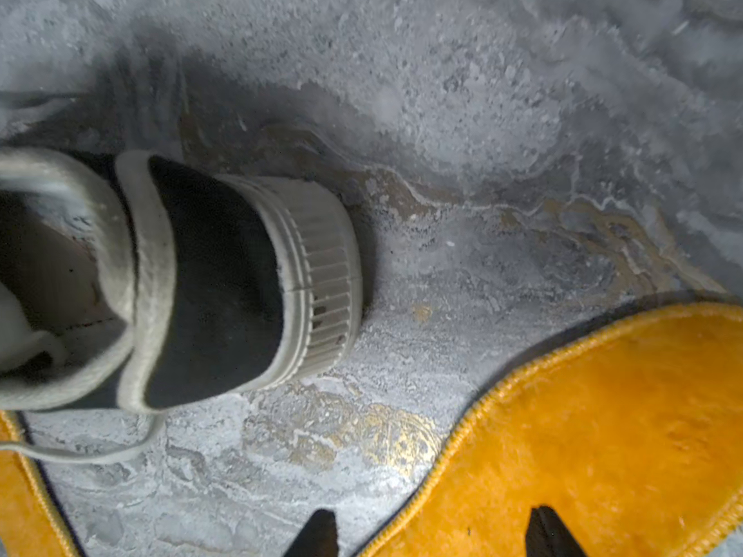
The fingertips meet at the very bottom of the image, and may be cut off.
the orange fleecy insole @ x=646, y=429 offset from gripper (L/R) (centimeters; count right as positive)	+7
